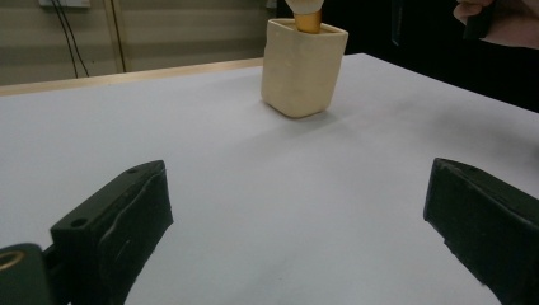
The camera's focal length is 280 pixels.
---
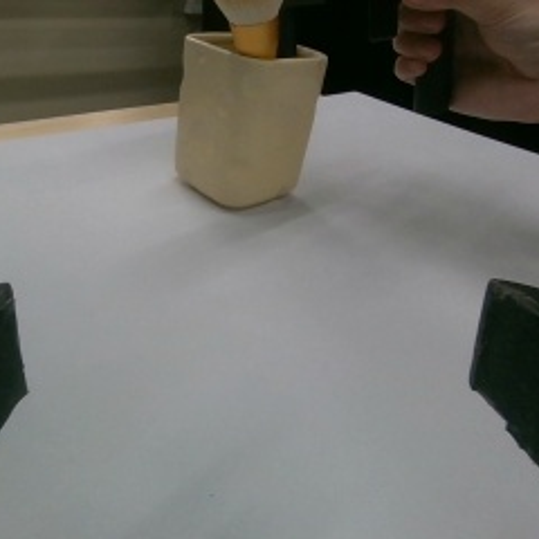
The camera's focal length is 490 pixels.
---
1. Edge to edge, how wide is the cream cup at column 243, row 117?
95 mm
